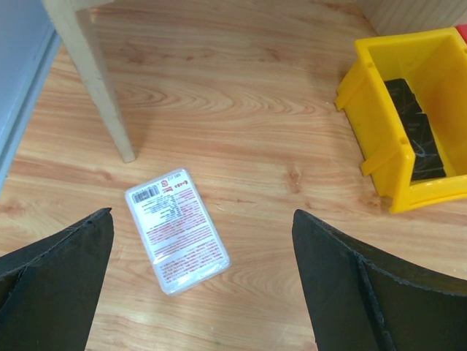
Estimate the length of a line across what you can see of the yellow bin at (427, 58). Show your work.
Physical size ~ 18.1 cm
Edge pixels: (407, 34), (440, 201)
Apparent size = sqrt((440 - 407)**2 + (201 - 34)**2) = 170 px
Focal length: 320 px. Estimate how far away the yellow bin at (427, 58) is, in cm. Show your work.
Distance from the camera = focal length * physical size / apparent size = 320 * 18.1 / 170 = 34.1 cm
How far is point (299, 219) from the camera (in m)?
0.140
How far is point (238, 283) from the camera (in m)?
0.316
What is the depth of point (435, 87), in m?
0.368
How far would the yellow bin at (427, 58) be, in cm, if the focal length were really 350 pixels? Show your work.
Distance from the camera = focal length * physical size / apparent size = 350 * 18.1 / 170 = 37.3 cm
